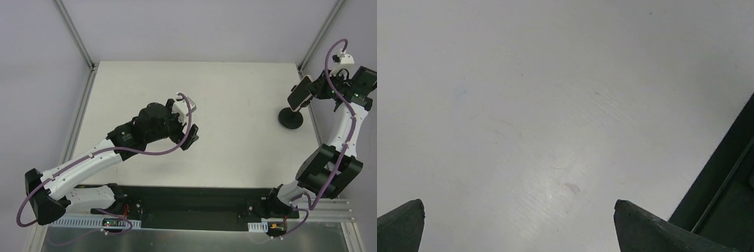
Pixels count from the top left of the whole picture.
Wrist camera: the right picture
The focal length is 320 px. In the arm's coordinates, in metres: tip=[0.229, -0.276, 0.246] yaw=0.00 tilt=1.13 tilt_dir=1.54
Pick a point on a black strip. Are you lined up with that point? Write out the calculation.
Black strip: pixel (750, 174)
Where the gripper would land, going straight down: (506, 233)
Error right in the picture ≈ 0.309 m
Error up in the picture ≈ 0.074 m
Picture right, in the arm's axes = (cos(yaw), sin(yaw)) = (cos(0.00), sin(0.00)) = (1.000, 0.000)
Picture up, in the arm's axes = (-sin(yaw), cos(yaw)) = (0.000, 1.000)
Move = error right * picture right + error up * picture up = 0.309 * (1.000, 0.000) + 0.074 * (0.000, 1.000) = (0.309, 0.074) m
New position = tip + move = (0.229, -0.276) + (0.309, 0.074) = (0.538, -0.202) m
Length of the move = sqrt(0.309^2 + 0.074^2) = 0.318 m
Lined up (within 0.02 m)? 0.318 >= 0.02, so no
